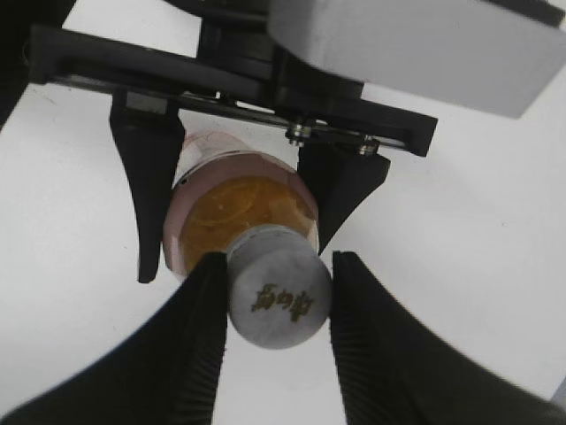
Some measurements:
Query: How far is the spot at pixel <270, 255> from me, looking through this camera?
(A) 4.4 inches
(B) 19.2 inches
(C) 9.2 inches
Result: A
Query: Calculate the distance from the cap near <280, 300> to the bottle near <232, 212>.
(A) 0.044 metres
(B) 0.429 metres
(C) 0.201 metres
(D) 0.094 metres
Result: A
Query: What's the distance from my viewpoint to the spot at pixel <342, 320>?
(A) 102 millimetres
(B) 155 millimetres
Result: A
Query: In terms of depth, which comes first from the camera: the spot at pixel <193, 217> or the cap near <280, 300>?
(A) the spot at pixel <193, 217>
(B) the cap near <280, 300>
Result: B
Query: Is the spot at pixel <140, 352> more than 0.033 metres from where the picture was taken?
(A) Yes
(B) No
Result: A
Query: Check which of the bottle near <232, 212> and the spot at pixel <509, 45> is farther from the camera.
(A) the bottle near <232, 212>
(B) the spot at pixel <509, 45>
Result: A
